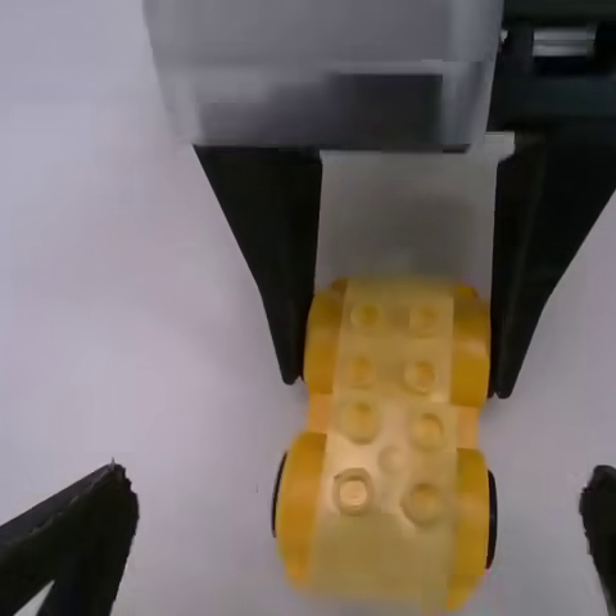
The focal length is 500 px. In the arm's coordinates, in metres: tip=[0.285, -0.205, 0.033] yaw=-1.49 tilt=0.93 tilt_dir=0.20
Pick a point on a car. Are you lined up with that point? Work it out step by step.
Car: at (392, 425)
Going straight down, the gripper lands at: (372, 509)
Gap right in the image ~ 0.006 m
Gap up in the image ~ 0.021 m
Image right, in the arm's axes = (cos(yaw), sin(yaw)) = (cos(-1.49), sin(-1.49)) = (0.081, -0.997)
Image up, in the arm's axes = (-sin(yaw), cos(yaw)) = (0.997, 0.081)
Move = gap right * image right + gap up * image up = 0.006 * (0.081, -0.997) + 0.021 * (0.997, 0.081) = (0.021, -0.004) m
Goal = tip + move = (0.285, -0.205) + (0.021, -0.004) = (0.306, -0.209) m
Distance to move = sqrt(0.021**2 + (-0.004)**2) = 0.021 m
Lined up (within 0.02 m)? 0.021 >= 0.02, so no
